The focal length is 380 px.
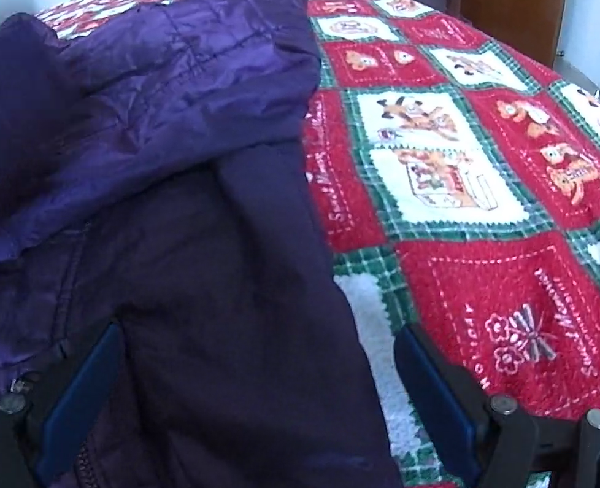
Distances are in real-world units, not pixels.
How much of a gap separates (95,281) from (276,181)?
0.091m

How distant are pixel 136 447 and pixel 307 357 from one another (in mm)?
63

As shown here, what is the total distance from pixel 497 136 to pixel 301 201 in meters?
0.161

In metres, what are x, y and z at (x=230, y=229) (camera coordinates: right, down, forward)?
(-0.029, -0.006, 0.153)

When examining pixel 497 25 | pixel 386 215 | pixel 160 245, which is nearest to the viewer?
pixel 160 245

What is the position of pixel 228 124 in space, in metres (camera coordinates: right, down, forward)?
(-0.036, -0.062, 0.185)

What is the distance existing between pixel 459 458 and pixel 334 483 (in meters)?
0.037

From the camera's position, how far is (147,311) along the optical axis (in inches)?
5.10

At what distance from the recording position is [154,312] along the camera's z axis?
0.129 metres

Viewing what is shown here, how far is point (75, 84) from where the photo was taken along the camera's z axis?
19.3cm

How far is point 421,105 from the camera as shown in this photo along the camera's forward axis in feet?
0.838

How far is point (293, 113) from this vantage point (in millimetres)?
203

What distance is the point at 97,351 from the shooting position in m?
0.086

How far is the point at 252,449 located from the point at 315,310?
0.165 feet

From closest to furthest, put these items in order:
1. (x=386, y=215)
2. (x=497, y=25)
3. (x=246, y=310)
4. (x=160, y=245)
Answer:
(x=246, y=310) < (x=160, y=245) < (x=386, y=215) < (x=497, y=25)

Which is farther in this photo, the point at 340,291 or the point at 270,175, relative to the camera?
the point at 270,175

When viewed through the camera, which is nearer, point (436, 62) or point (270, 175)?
point (270, 175)

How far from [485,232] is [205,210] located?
5.37 inches

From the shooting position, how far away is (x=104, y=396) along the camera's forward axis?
8.7 cm

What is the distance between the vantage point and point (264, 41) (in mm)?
197

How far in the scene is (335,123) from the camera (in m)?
0.240

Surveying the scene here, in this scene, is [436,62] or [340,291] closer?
[340,291]

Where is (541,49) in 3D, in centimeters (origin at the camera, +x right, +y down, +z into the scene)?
(136.1, -101.8, 154.1)
